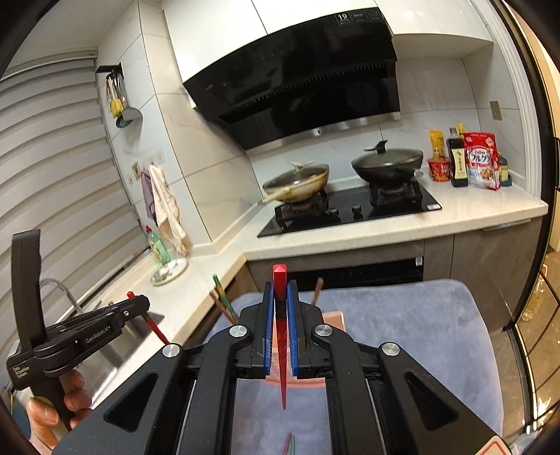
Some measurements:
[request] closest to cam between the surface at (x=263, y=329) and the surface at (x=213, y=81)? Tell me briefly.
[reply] I'd say the surface at (x=263, y=329).
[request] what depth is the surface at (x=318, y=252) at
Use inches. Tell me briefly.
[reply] About 29.3 inches.
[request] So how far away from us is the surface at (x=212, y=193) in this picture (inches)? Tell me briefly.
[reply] Roughly 37.1 inches.
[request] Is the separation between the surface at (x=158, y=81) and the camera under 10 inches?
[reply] no
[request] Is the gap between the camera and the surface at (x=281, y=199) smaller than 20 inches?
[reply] no
